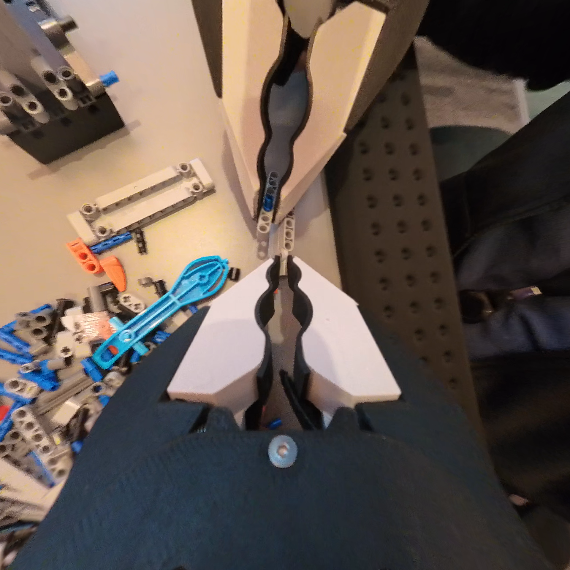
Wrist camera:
What's the distance to the spot at pixel (63, 259) from the camera position (metres)?
0.149 m or so.
Say which is nearer to the lens: the spot at pixel (80, 124) or the spot at pixel (484, 181).
The spot at pixel (80, 124) is closer.
In this picture, how far from the camera is the spot at pixel (19, 363) (metres)?
0.136 m.
Where along the depth axis is the spot at pixel (8, 548), counting from the camera (metres)?
Roughly 0.129 m from the viewpoint.
From this vantage point, how far off is the spot at pixel (55, 360) (metres)?
That's 0.139 m.
Where along the depth axis is the spot at pixel (109, 235), counting from the camera (metres)?
0.152 m.
Report the point-to-point distance between the spot at pixel (55, 360) and the spot at pixel (80, 124). (Unit: metres)
I get 0.140 m.
Give the 3D distance separating the spot at pixel (63, 259) and the spot at pixel (484, 181). (Unit: metres)
0.326 m or so.
